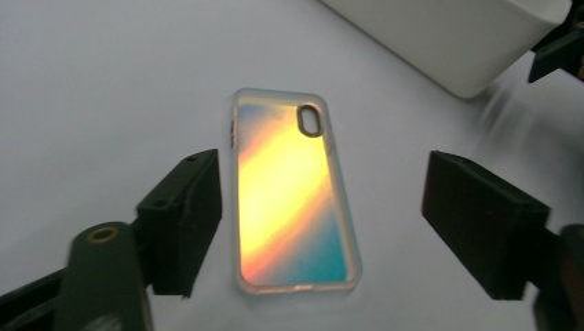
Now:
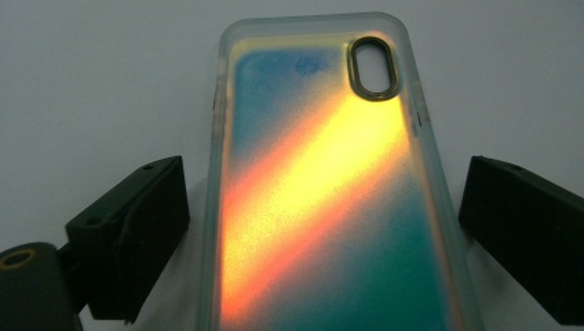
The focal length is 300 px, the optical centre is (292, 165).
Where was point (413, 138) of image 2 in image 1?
[328, 157]
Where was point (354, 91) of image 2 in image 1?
[300, 131]
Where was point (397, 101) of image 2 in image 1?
[321, 138]
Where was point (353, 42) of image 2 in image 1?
[300, 106]
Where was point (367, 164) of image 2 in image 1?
[306, 166]
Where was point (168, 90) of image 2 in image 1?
[201, 119]
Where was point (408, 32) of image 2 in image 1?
[327, 105]
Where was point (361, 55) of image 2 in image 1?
[304, 113]
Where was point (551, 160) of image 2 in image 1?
[386, 171]
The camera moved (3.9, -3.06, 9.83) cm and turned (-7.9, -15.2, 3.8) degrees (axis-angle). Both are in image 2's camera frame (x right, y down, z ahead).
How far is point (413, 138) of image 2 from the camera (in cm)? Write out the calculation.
In image 1: (328, 157)
Lens distortion: small
With the camera's turn undone = (328, 157) rotated by (7.9, 15.2, -3.8) degrees = (413, 107)
Parallax in y = 107 - 138 = -31 px
Pixels from centre = 107 - 165 = -58 px
Depth = (focal length × move down - pixels from centre × move ahead) / parallax = (300 × (-3.06) - (-58) × 9.83) / (-31) = (-918 - (-570.14)) / (-31) = -347.86 / (-31) = 11.2 cm
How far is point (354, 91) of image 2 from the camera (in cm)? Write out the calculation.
In image 1: (300, 131)
Lens distortion: small
With the camera's turn undone = (300, 131) rotated by (7.9, 15.2, -3.8) degrees = (380, 82)
Parallax in x = 380 - 354 = 26 px
Pixels from centre = 380 - 292 = 88 px
Depth = (focal length × move right - pixels from centre × move ahead) / parallax = (300 × 3.9 - 88 × 9.83) / 26 = (1170 - 865.04) / 26 = 304.96 / 26 = 11.7 cm
